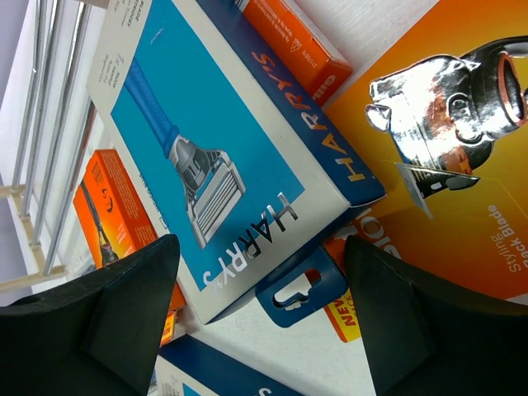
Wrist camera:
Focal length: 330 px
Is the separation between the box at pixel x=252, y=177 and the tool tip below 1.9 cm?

Nope

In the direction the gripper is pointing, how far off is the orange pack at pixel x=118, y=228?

The approach depth from the fingertips to the orange pack at pixel x=118, y=228 is about 9.3 cm.

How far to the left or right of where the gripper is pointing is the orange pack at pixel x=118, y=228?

I need to move sideways to line up with the orange pack at pixel x=118, y=228, and the move is 13.4 cm left.

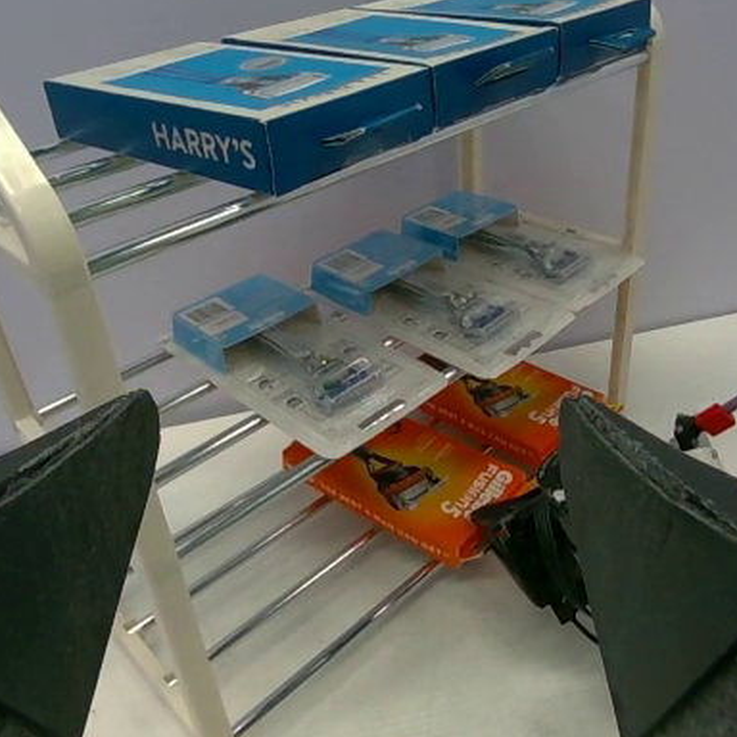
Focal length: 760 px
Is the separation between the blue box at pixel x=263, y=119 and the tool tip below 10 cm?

Nope

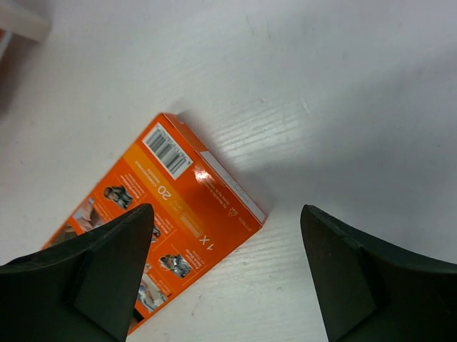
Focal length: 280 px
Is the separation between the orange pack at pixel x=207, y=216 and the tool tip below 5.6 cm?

Yep

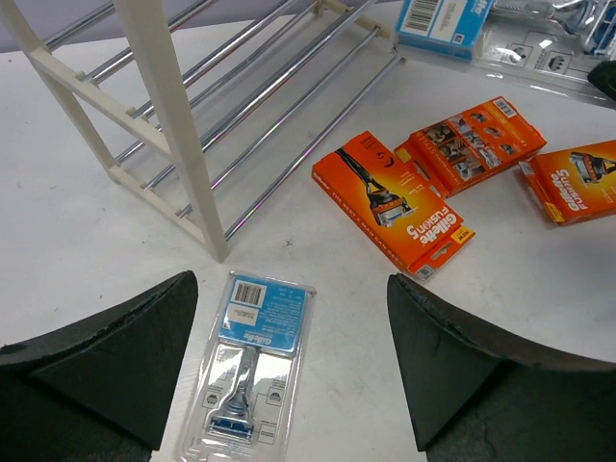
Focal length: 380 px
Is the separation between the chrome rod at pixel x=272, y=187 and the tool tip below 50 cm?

Yep

